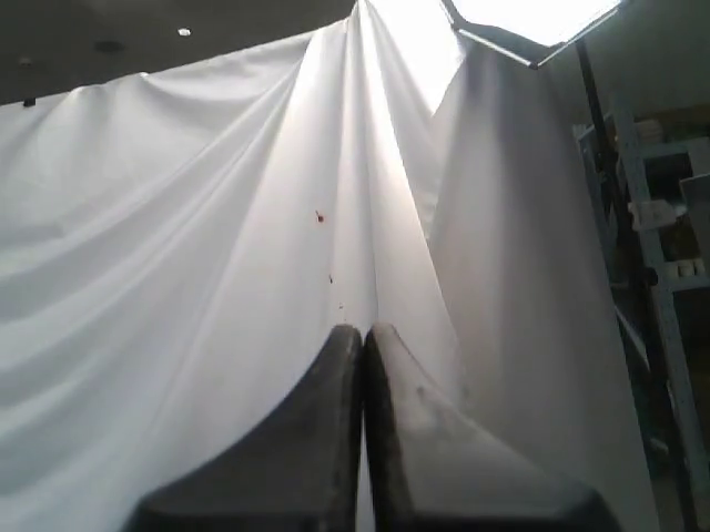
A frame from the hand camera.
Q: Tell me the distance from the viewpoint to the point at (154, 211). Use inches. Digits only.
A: 39.4
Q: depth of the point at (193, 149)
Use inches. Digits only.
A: 40.0
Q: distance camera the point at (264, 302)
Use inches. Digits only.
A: 36.7
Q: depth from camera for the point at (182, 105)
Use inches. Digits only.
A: 40.6
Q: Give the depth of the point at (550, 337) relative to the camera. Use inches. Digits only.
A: 34.4
